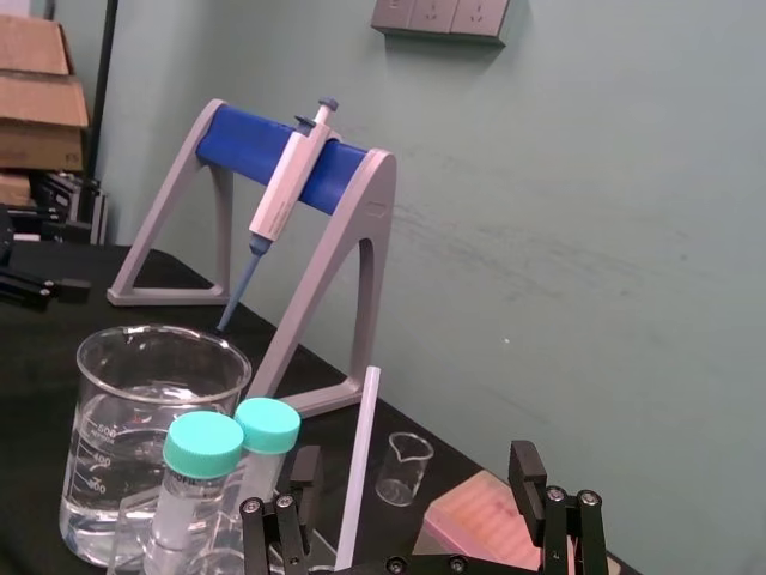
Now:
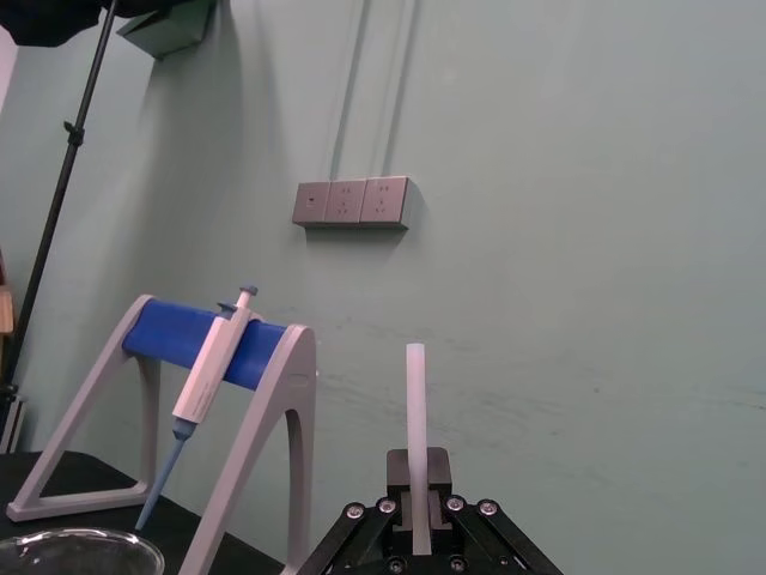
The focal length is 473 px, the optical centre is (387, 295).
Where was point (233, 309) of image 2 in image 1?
[312, 125]
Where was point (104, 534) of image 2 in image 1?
[198, 335]
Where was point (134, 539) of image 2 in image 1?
[224, 344]
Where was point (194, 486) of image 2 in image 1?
[266, 296]
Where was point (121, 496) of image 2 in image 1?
[201, 296]
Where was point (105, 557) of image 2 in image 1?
[200, 354]
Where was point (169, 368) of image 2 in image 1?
[242, 180]
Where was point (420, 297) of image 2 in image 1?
[506, 131]
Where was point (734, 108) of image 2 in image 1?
out of view
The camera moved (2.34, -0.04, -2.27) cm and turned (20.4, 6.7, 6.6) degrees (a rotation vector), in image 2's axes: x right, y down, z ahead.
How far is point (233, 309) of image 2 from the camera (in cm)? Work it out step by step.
Same point in image 1: (312, 125)
Lens distortion: small
Corrected for the turn = (312, 125) rotated by (-20.4, -6.7, -6.6) degrees = (250, 310)
Disparity in x = 250 − 233 = 17 px
Pixels from centre = 250 − 387 = -137 px
Depth = (focal length × move right − pixels from centre × move ahead) / disparity = (473 × 2.34 − (-137) × (-2.27)) / 17 = (1106.82 − 310.99) / 17 = 795.83 / 17 = 46.8 cm
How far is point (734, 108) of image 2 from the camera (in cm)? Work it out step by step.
Same point in image 1: out of view, so can't triangulate
Estimated depth ≈ 62.3 cm
